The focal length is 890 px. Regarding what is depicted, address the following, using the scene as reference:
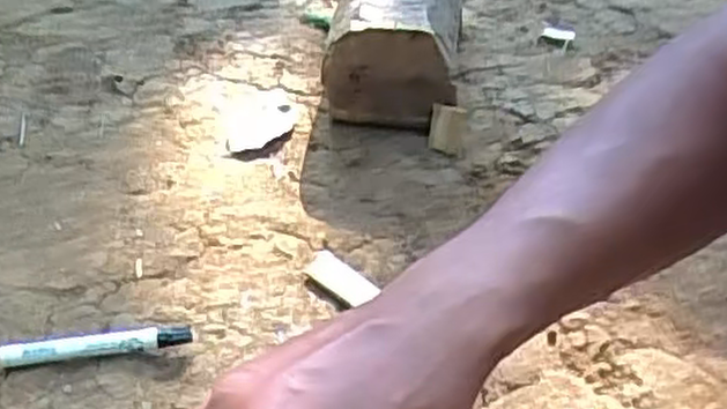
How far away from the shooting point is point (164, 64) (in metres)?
0.991

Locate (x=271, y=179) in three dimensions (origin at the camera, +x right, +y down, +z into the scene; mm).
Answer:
(-90, -24, 854)

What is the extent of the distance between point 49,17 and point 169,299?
20.77 inches

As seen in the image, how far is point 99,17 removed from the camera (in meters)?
1.078

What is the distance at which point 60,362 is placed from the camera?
2.156 feet

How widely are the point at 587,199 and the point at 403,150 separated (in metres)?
0.521

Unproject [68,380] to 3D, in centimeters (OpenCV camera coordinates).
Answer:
(-21.9, 13.1, 64.9)

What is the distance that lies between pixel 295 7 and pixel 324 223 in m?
0.407

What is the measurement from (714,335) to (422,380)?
528 mm

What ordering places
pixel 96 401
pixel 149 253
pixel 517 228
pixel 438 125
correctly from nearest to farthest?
pixel 517 228, pixel 96 401, pixel 149 253, pixel 438 125

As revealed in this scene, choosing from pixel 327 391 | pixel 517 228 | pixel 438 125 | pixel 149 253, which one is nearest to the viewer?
pixel 327 391

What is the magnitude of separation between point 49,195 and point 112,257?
11.6cm

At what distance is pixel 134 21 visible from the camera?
3.531ft

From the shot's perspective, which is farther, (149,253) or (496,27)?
(496,27)

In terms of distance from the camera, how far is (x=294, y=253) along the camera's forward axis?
77.7cm

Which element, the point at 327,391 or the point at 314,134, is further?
the point at 314,134

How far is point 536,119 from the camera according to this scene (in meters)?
0.939

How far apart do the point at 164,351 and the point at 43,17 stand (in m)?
0.590

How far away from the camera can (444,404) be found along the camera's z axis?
320 mm

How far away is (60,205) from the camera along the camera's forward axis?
812mm

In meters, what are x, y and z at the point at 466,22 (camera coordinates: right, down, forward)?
(0.128, -0.228, 1.113)

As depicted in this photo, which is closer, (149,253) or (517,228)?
(517,228)

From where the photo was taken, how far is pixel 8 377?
65.0 centimetres
